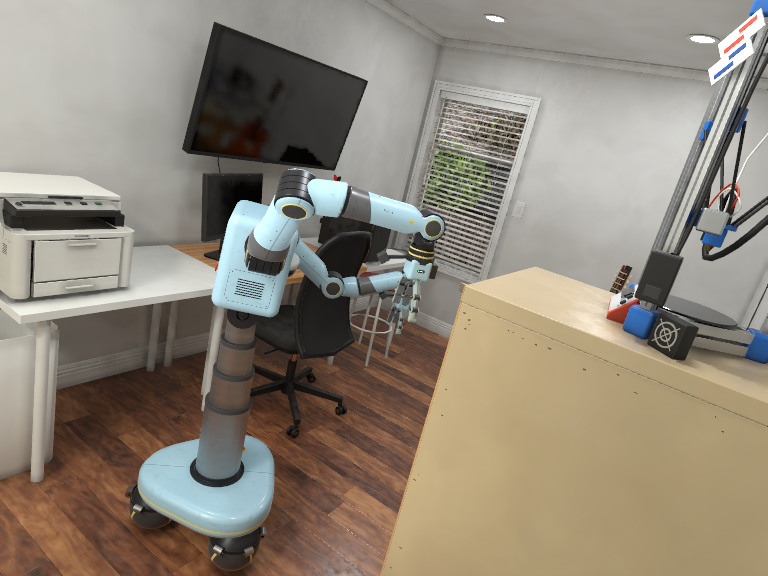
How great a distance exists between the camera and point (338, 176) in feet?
12.567

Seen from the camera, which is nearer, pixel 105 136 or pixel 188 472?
pixel 188 472

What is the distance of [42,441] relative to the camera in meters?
1.959

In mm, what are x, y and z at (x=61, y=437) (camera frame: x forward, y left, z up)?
(2267, 1429, -662)

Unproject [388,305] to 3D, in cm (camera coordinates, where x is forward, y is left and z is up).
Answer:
(489.4, -4.3, -16.7)

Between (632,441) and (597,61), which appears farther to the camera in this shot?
(597,61)

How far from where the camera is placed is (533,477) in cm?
100.1

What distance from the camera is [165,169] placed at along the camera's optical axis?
2661 millimetres

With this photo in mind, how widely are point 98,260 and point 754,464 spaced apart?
2.071 metres

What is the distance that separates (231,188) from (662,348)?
2291 mm

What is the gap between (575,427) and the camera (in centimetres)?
94.5

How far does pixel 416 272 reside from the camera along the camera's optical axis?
4.038ft

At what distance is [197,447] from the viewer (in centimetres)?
201.9

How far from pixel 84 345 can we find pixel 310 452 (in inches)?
50.73

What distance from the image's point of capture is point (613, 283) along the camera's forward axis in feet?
12.435

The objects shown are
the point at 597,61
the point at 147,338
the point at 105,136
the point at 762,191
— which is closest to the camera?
the point at 105,136

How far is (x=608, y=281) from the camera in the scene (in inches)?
149.90

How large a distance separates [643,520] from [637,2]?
2458 millimetres

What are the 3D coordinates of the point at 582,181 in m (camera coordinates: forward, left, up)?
(3.826, -1.484, 0.796)

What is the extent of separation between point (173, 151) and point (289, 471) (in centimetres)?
172.2

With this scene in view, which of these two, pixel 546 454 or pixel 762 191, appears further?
pixel 762 191

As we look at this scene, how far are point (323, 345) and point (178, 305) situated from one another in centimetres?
92.6

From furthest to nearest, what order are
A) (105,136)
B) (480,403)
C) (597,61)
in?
(597,61), (105,136), (480,403)
